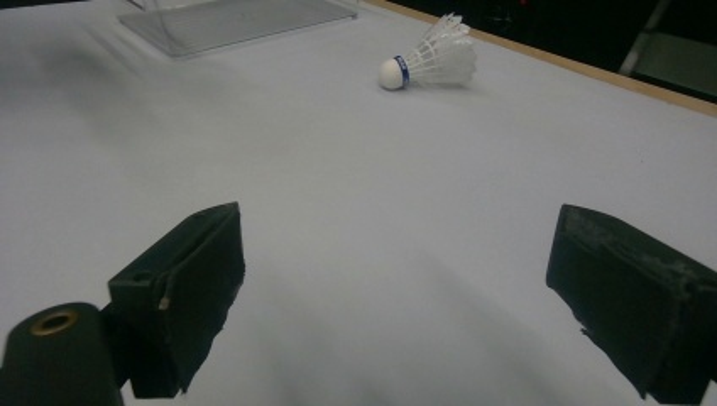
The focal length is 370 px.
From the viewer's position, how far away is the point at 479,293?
0.18m

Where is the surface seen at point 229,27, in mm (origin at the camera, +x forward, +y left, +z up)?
(425, 150, 203)

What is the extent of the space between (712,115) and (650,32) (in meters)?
1.36

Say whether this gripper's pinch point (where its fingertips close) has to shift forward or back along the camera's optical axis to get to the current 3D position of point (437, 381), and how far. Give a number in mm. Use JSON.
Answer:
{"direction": "forward", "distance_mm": 32}

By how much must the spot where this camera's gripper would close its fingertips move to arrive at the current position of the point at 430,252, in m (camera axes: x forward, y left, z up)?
(0.081, -0.029, -0.020)

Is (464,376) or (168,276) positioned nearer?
(168,276)

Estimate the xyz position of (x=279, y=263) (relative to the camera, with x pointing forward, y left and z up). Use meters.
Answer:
(0.184, 0.039, -0.030)

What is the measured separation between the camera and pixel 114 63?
1.130 ft

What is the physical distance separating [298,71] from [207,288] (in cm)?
30.9

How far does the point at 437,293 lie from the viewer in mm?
175

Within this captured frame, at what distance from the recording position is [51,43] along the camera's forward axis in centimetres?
37.0

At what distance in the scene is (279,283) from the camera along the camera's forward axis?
175mm

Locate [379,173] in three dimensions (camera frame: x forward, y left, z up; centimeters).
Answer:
(24.1, -1.4, 1.9)

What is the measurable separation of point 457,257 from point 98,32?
44.5 centimetres

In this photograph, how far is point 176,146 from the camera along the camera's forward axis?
252mm

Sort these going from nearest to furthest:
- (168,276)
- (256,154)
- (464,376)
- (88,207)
(168,276)
(464,376)
(88,207)
(256,154)

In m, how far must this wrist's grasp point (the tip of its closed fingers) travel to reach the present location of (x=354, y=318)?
0.07

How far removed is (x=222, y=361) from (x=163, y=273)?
10.2 centimetres

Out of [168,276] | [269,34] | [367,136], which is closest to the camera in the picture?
[168,276]

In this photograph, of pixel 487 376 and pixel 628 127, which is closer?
pixel 487 376

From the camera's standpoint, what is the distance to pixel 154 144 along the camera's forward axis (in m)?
0.25

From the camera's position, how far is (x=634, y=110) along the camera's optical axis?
1.052 feet

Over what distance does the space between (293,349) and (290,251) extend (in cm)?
5.3

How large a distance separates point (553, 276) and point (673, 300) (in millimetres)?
26

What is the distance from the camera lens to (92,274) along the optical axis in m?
0.17

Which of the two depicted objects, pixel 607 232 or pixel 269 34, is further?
pixel 269 34

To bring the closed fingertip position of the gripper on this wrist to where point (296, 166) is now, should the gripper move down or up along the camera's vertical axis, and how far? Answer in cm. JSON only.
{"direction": "up", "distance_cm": 3.0}
